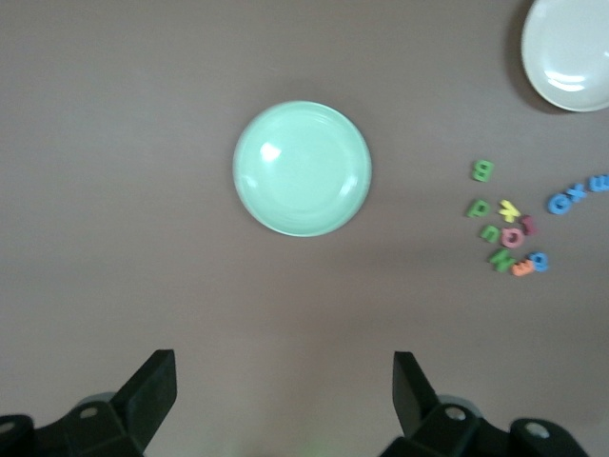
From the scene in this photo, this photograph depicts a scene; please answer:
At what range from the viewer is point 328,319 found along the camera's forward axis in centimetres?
62.8

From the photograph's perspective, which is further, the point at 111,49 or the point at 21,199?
the point at 21,199

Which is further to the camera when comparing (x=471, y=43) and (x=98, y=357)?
(x=98, y=357)

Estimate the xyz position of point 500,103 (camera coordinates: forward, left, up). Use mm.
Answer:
(567, -300, 200)

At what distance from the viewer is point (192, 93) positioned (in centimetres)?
55.0

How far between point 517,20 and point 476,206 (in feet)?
0.919

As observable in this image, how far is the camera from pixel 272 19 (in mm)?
534

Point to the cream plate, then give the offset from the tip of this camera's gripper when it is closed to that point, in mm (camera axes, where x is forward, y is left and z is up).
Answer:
(571, 52), offset (385, -407, 332)

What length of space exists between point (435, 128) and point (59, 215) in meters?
0.607

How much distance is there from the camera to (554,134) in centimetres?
57.9

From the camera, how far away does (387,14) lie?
0.537 meters

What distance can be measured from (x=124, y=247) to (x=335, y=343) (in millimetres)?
385

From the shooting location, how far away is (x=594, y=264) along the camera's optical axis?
624mm

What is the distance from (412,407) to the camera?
12.1 cm

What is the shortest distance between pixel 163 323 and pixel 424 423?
59.5 cm

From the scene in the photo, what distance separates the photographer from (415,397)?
0.383 ft

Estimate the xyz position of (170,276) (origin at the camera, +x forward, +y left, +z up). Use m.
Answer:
(0.604, 0.224, -0.072)

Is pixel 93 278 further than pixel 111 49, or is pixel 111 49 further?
pixel 93 278
